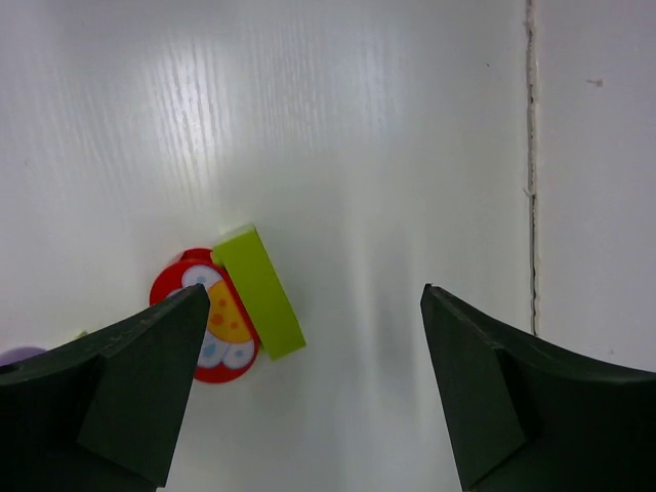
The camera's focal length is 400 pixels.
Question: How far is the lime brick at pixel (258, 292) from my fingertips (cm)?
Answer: around 4.7 centimeters

